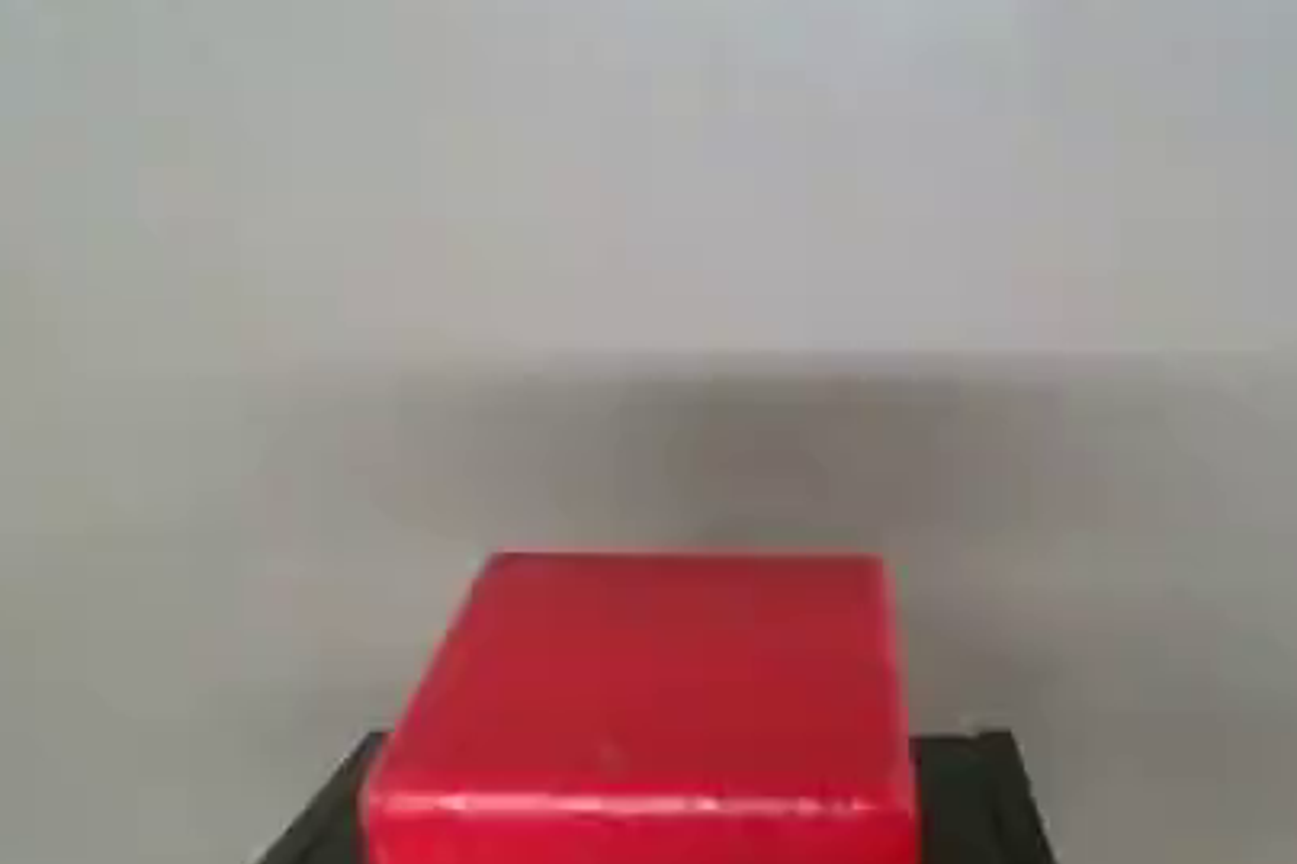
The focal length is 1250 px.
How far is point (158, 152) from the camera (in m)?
0.227
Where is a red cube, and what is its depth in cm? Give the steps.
Position in the image: (643, 807)
Edges: (370, 849), (916, 849)
Apparent size = 916 - 370 = 546 px
Actual size ≈ 4.6 cm
Depth = focal length · actual size / apparent size = 1250 · 4.6 / 546 = 10.5 cm
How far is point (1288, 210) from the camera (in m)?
0.220
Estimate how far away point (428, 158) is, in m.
0.225
